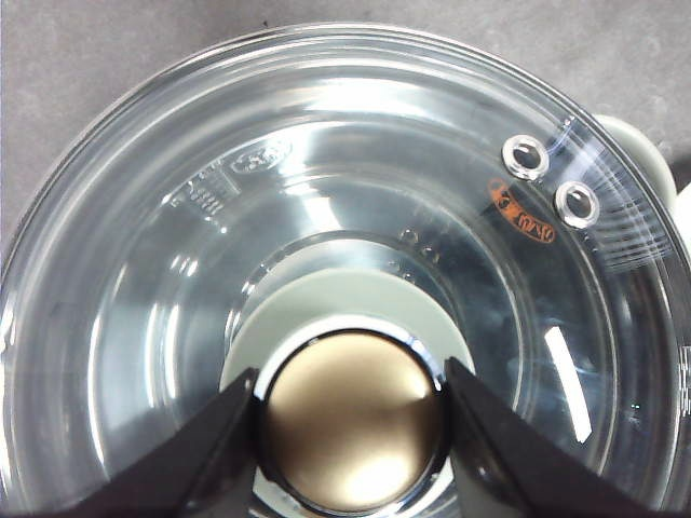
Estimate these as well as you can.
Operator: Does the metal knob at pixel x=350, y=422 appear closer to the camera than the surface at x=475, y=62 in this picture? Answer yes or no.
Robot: Yes.
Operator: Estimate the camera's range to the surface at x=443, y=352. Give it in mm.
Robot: 139 mm.
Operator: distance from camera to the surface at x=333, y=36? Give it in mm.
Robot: 171 mm.
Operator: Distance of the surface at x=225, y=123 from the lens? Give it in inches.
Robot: 7.2 in.
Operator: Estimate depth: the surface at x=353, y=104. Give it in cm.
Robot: 18.5 cm.
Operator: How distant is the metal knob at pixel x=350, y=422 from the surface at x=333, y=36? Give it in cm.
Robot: 12.9 cm.
